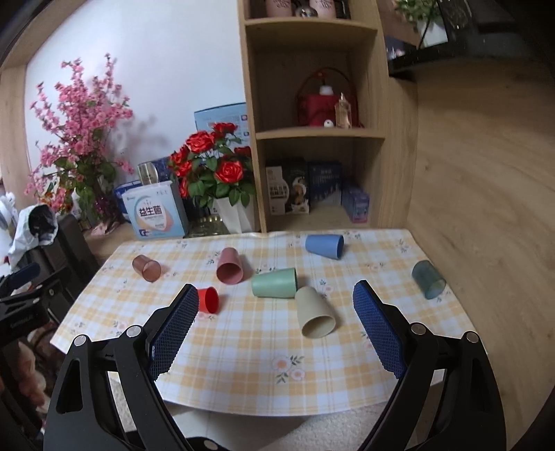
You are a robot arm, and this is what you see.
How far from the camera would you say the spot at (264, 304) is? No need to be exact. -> 19 in
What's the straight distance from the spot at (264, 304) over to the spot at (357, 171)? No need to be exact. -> 28 in
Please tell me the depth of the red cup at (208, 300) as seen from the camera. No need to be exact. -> 19 in
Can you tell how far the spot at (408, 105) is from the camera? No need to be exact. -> 19 in
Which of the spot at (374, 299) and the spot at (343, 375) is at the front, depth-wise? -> The spot at (374, 299)
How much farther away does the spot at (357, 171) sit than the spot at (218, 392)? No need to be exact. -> 23 in
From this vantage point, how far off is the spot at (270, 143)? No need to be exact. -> 36 in
